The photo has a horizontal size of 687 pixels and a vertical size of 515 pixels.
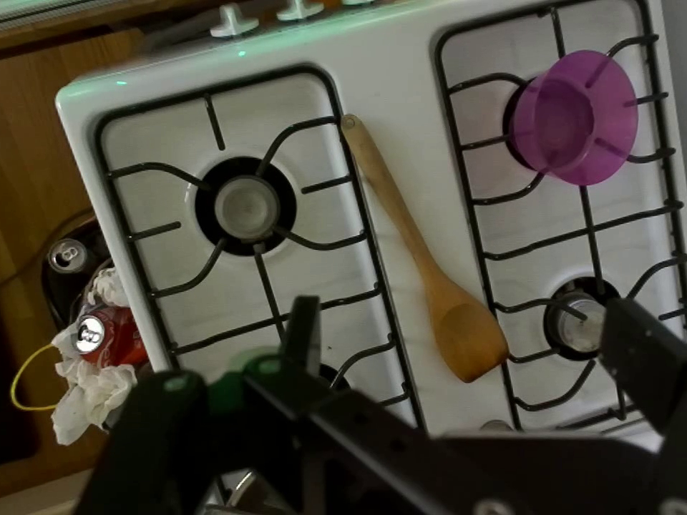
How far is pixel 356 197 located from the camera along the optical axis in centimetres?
53.3

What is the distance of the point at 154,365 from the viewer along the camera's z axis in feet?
1.753

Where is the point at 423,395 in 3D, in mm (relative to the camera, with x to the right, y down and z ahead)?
(87, 152, 571)

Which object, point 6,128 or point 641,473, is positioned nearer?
point 641,473

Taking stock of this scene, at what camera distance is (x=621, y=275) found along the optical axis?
1.904ft

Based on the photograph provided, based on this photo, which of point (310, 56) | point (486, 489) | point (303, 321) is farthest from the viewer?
point (310, 56)

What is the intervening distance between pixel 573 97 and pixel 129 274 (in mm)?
472

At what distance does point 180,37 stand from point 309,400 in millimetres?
555

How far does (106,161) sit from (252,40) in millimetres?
181

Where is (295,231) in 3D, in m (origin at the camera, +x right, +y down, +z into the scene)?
(-0.049, -0.027, 0.547)

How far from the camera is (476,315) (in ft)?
1.790

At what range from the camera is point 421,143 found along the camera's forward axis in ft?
1.726

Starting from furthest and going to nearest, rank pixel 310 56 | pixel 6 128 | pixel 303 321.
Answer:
pixel 6 128 > pixel 310 56 > pixel 303 321

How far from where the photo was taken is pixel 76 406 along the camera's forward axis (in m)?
0.758

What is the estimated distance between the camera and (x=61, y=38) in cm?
57.4

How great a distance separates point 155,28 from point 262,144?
0.200 m

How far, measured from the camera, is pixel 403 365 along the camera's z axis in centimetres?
56.4

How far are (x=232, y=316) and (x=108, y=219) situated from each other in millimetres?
152

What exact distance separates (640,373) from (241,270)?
0.449 meters

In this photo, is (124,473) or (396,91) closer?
(124,473)

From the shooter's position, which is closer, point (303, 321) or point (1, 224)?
point (303, 321)

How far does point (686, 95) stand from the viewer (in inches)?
24.10

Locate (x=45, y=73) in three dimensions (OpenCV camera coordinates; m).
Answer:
(-0.724, -0.449, 1.301)
